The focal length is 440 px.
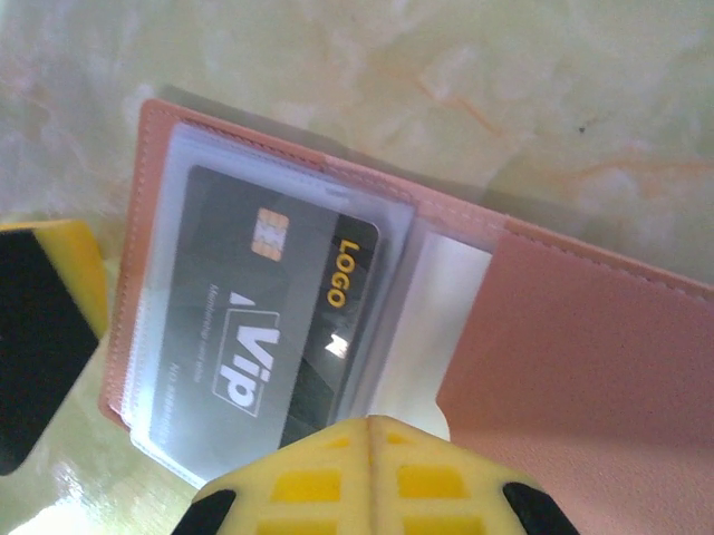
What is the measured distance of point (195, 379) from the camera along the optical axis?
0.124m

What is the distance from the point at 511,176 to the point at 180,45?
0.097m

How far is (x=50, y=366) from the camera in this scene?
11.0 cm

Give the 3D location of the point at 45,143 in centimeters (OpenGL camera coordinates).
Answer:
(-10.9, 4.3, -14.8)

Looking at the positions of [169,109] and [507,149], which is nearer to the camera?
[507,149]

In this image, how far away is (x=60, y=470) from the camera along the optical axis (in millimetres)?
172

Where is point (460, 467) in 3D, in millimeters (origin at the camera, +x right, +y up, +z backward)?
(16, -32, -69)

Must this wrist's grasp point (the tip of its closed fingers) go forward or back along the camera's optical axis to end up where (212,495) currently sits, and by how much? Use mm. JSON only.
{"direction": "back", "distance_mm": 30}

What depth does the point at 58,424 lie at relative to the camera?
0.553ft

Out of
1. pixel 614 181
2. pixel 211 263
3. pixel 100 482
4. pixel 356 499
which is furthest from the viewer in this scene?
pixel 100 482

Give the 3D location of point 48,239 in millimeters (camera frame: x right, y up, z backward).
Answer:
(-79, 7, -109)

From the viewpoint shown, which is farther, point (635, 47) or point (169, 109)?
point (169, 109)

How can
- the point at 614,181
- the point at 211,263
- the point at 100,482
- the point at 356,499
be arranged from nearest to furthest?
the point at 356,499 → the point at 614,181 → the point at 211,263 → the point at 100,482

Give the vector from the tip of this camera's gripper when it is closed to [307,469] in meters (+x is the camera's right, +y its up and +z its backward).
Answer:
(-0.010, 0.003, 0.022)

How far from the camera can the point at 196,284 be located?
0.390 ft

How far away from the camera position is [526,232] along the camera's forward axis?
0.088m

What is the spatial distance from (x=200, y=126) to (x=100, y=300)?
6.3 centimetres

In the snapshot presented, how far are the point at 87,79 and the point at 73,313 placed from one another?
0.247 feet

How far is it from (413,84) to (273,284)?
57 millimetres

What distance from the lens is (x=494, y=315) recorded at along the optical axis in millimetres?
92

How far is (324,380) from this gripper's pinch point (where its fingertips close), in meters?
0.020

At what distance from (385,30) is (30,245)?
9.9 cm

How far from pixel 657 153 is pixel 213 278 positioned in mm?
104

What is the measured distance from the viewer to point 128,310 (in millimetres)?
142

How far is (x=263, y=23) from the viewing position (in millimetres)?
108

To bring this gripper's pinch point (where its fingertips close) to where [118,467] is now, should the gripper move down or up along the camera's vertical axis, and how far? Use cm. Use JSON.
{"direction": "down", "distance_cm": 3.6}
